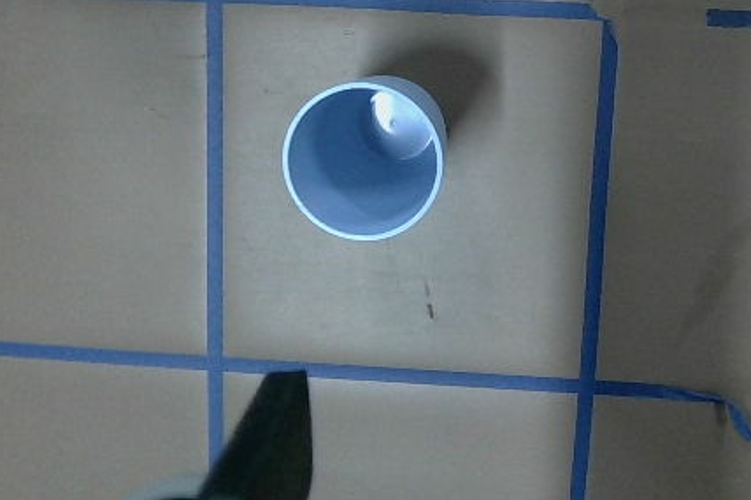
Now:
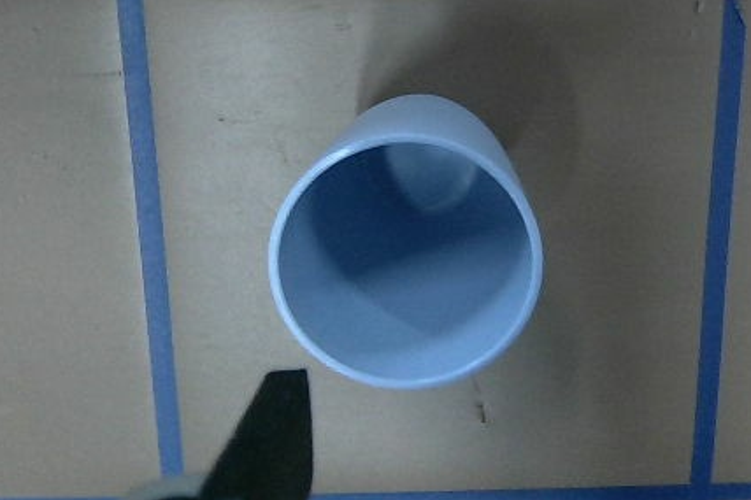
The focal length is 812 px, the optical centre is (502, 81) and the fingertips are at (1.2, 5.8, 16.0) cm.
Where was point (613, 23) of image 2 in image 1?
[528, 39]
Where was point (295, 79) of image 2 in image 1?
[315, 66]
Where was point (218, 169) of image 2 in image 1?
[261, 124]
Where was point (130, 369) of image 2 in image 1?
[193, 260]
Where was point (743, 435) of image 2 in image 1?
[619, 345]
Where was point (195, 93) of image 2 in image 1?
[250, 72]
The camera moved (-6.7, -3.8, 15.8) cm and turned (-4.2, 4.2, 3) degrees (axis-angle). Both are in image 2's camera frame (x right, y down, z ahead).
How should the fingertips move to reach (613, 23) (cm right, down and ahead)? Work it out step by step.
Same point in image 1: (528, 39)
Lens distortion: small
Corrected for the turn = (528, 39) rotated by (4.2, -4.2, -3) degrees = (465, -21)
Shift in x = 465 − 613 = -148 px
Pixels from centre = 465 − 502 = -37 px
Depth = (focal length × move right − pixels from centre × move ahead) ÷ shift = (812 × (-6.7) − (-37) × 15.8) ÷ (-148) = (-5440.4 − (-584.6)) ÷ (-148) = -4855.8 ÷ (-148) = 32.8 cm
Right of the camera = (x − centre x) × depth ÷ focal length = (613 − 502) × 32.8 ÷ 812 = 4.5 cm
Down from the camera = (y − centre y) × depth ÷ focal length = (23 − 81) × 32.8 ÷ 812 = -2.3 cm
Offset = (right, down, depth) − fingertips = (4.5, -2.3, 32.8) − (1.2, 5.8, 16.0) = (3.3, -8.1, 16.8) cm
Between the fingers? no
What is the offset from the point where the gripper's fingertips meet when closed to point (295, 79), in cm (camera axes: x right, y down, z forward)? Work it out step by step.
Same point in image 1: (315, 66)
Lens distortion: small
Corrected for the turn = (315, 66) rotated by (4.2, -4.2, -3) degrees = (248, 17)
Shift in y = 17 − 79 = -62 px
Pixels from centre = 17 − 81 = -64 px
Depth = (focal length × move down − pixels from centre × move ahead) ÷ shift = (812 × (-3.8) − (-64) × 15.8) ÷ (-62) = (-3085.6 − (-1011.2)) ÷ (-62) = -2074.4 ÷ (-62) = 33.5 cm
Right of the camera = (x − centre x) × depth ÷ focal length = (295 − 502) × 33.5 ÷ 812 = -8.5 cm
Down from the camera = (y − centre y) × depth ÷ focal length = (79 − 81) × 33.5 ÷ 812 = -0.1 cm
Offset = (right, down, depth) − fingertips = (-8.5, -0.1, 33.5) − (1.2, 5.8, 16.0) = (-9.7, -5.9, 17.5) cm
Between the fingers? no
